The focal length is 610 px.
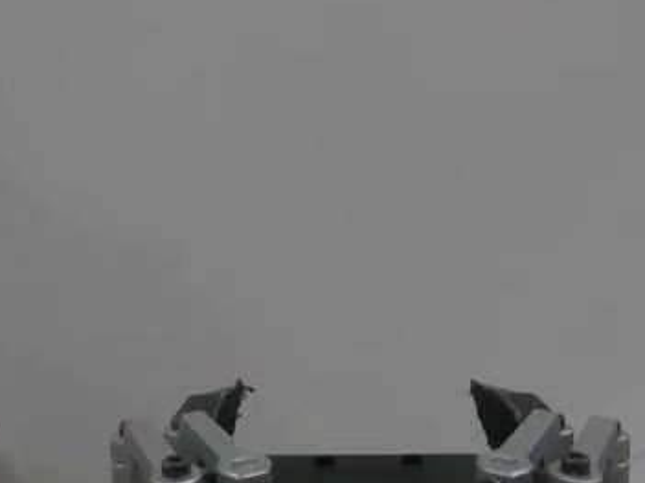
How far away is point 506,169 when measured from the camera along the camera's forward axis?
0.617 meters

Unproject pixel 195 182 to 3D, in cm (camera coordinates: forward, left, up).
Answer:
(62.0, 12.9, 6.0)

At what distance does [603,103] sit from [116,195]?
1.655ft

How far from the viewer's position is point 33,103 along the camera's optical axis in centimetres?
61.5

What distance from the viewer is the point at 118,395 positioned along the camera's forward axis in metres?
0.644

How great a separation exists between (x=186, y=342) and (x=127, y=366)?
0.226 ft

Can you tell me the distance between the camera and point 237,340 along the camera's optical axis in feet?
2.089

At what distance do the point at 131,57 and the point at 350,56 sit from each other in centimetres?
21.9

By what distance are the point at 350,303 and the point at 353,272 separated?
1.31 inches

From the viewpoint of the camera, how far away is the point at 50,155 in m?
0.619

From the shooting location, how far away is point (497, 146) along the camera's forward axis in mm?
615

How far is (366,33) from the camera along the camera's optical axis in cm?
60.4

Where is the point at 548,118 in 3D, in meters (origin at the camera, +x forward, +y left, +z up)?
(0.612, -0.229, 0.124)

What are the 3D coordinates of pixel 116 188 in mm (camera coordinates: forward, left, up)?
(622, 211, 54)

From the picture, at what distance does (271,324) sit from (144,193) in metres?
0.187

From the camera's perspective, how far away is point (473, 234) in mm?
624

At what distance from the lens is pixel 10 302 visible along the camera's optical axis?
2.084ft

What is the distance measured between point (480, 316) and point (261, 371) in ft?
0.781
